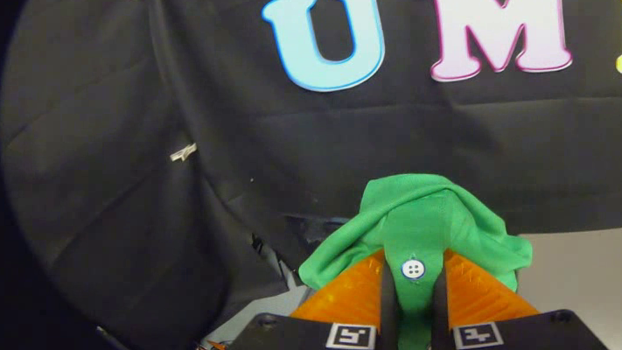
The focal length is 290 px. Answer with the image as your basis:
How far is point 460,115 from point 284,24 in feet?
1.775

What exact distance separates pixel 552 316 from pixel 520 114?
0.707 m

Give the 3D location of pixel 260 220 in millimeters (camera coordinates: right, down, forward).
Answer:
(-230, 223, 1230)

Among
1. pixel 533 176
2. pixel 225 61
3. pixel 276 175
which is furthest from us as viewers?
pixel 276 175

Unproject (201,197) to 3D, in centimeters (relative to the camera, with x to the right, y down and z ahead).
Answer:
(-46.3, 11.7, 113.3)

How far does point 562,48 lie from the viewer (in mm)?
402

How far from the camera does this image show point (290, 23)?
651 mm

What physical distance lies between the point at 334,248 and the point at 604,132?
836 millimetres

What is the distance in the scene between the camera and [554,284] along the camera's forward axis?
23.0cm

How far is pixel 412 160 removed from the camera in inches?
30.25

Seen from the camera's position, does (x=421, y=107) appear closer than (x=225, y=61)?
Yes

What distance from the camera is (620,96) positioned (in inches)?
14.90

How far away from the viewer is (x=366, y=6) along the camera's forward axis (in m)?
0.551

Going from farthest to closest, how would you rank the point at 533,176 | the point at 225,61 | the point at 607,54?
the point at 225,61 → the point at 533,176 → the point at 607,54

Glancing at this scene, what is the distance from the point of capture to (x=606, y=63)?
35.6cm

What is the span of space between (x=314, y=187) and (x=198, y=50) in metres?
0.657

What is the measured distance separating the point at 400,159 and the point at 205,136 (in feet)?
2.315

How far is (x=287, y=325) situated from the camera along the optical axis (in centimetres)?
8.0

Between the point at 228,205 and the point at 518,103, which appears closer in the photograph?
the point at 518,103

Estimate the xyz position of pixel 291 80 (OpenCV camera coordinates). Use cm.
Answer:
(-6.5, -28.8, 75.6)

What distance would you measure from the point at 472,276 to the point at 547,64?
2.223 feet

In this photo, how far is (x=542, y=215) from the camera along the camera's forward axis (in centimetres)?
71.3

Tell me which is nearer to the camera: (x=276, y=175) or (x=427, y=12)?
(x=427, y=12)
